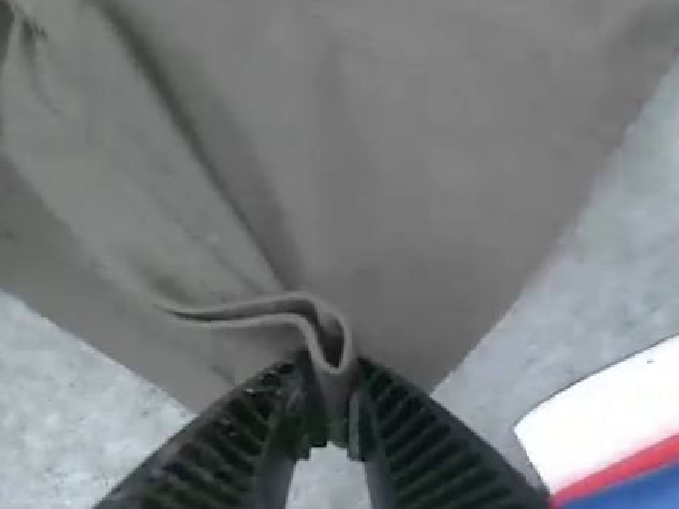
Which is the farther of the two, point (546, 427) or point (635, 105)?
point (546, 427)

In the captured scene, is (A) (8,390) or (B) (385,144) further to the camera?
(A) (8,390)

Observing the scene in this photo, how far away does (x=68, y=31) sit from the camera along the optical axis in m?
0.179

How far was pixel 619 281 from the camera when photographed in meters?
0.206

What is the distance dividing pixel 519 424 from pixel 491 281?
0.164 feet

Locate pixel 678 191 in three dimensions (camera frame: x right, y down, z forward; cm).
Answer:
(9.7, -1.8, 19.6)

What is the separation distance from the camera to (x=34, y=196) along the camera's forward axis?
0.647 feet

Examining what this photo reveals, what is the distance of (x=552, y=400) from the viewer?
215 millimetres

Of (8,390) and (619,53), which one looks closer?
(619,53)

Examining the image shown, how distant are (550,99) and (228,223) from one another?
92 millimetres

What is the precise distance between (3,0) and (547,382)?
0.190 meters

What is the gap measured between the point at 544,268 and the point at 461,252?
2.9 cm

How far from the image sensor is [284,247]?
19.7 cm

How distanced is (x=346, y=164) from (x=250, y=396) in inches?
3.40

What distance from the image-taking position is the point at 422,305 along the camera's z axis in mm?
202

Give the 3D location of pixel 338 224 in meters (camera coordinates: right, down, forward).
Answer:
(0.000, -0.008, 0.194)

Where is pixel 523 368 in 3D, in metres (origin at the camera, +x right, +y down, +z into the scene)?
(0.060, 0.037, 0.219)

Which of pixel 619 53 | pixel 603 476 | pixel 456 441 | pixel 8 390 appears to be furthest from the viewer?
pixel 8 390

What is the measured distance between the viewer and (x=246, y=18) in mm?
178

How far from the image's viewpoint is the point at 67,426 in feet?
0.772

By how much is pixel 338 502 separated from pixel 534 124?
5.77 inches

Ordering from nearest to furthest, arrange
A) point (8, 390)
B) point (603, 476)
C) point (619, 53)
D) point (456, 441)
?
point (456, 441)
point (619, 53)
point (603, 476)
point (8, 390)

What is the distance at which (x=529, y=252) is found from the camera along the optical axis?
20.0 cm
